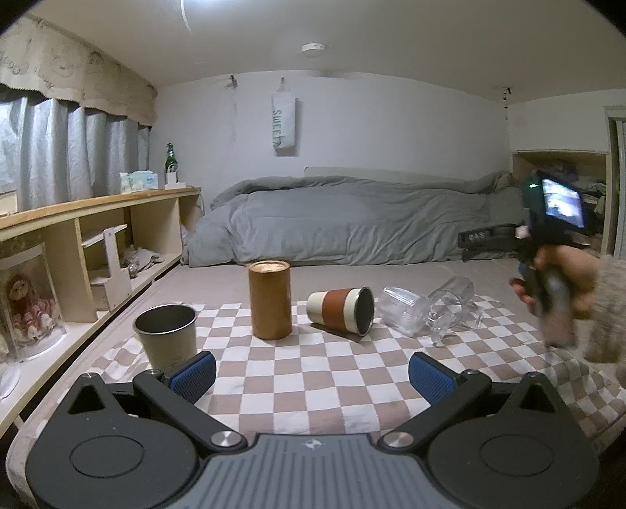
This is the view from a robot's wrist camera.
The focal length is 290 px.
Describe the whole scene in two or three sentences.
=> A black gripper with blue pads faces a checkered cloth holding a grey cup, a brown cylinder, a striped cup lying on its side and some clear containers. Behind them is a bed with a grey duvet, with a wooden shelf and curtained window on the left. On the right, a person's hand holds a dark device with a lit screen.
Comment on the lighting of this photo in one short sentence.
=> The room is evenly lit, with a bright patch on the ceiling near the top of the photo.
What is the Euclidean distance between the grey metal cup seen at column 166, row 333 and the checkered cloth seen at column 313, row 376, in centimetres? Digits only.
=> 20.0
